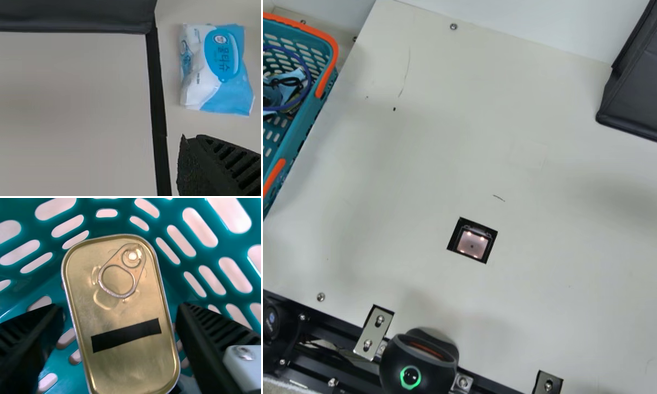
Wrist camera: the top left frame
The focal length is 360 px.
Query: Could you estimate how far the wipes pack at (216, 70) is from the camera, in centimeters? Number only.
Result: 45
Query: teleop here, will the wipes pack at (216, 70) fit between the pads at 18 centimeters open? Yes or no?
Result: yes
